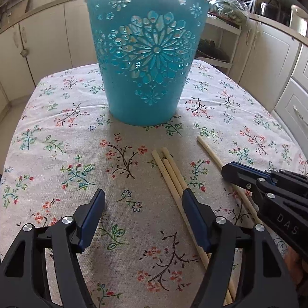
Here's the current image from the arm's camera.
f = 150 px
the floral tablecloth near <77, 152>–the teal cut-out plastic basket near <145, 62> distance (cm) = 11.9
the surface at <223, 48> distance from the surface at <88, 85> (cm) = 109.2
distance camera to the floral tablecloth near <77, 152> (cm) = 14.9
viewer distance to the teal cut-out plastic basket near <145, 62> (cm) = 11.1
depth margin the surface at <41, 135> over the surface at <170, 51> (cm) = 5.0
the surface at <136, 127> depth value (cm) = 18.1
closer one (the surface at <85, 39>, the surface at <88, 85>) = surface at <88, 85>
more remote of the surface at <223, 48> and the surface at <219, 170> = surface at <223, 48>
